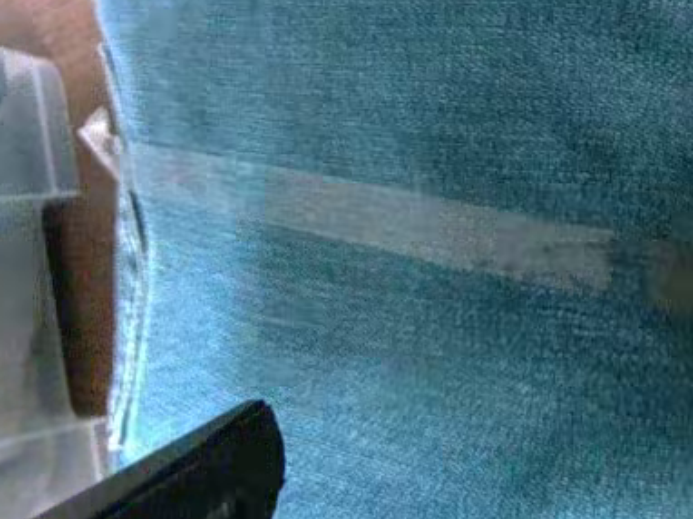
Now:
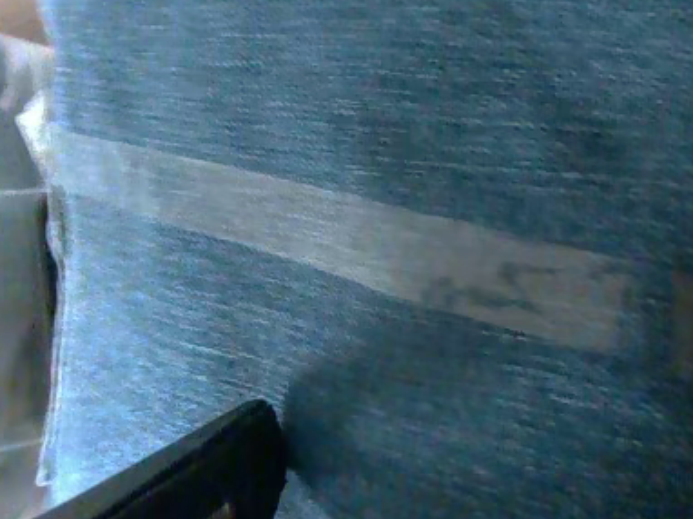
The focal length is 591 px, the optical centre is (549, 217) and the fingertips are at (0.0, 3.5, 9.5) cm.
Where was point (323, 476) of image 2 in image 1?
[386, 411]
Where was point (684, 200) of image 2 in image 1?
[663, 191]
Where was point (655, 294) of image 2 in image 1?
[644, 256]
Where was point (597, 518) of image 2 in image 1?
[609, 411]
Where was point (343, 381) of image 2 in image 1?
[404, 334]
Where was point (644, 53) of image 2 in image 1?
[634, 91]
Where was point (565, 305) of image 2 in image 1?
[581, 266]
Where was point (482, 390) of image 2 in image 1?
[522, 329]
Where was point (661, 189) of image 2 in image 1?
[646, 184]
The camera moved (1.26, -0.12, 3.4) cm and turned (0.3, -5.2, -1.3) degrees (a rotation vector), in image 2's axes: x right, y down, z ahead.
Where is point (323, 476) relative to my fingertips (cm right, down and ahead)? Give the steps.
Match in image 1: (386, 411)
Lens distortion: small
Without the rotation = (386, 411) rotated by (-0.3, 5.2, 1.3) degrees = (438, 407)
Disparity in x = 438 - 323 = 115 px
Pixels from centre = 438 - 549 = -111 px
Depth = (focal length * move right - pixels from centre * move ahead) / disparity = (591 * 1.26 - (-111) * 3.4) / 115 = (744.66 - (-377.4)) / 115 = 1122.06 / 115 = 9.8 cm
Right of the camera = (x - centre x) * depth / focal length = (323 - 549) * 9.8 / 591 = -3.7 cm
Down from the camera = (y - centre y) * depth / focal length = (476 - 217) * 9.8 / 591 = 4.3 cm
From the fingertips = (right, down, depth) - fingertips = (-3.7, 4.3, 9.8) - (0.0, 3.5, 9.5) = (-3.7, 0.8, 0.3) cm
Between the fingers? maybe
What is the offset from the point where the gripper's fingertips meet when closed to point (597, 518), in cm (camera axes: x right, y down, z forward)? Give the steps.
Match in image 1: (609, 411)
Lens distortion: small
Without the rotation = (609, 411) rotated by (-0.3, 5.2, 1.3) degrees = (659, 419)
Disparity in y = 419 - 518 = -99 px
Pixels from centre = 419 - 217 = 202 px
Depth = (focal length * move down - pixels from centre * move ahead) / disparity = (591 * (-0.12) - 202 * 3.4) / (-99) = (-70.92 - 686.8) / (-99) = -757.72 / (-99) = 7.7 cm
Right of the camera = (x - centre x) * depth / focal length = (597 - 549) * 7.7 / 591 = 0.6 cm
Down from the camera = (y - centre y) * depth / focal length = (518 - 217) * 7.7 / 591 = 3.9 cm
From the fingertips = (right, down, depth) - fingertips = (0.6, 3.9, 7.7) - (0.0, 3.5, 9.5) = (0.6, 0.4, -1.8) cm
Between the fingers? yes
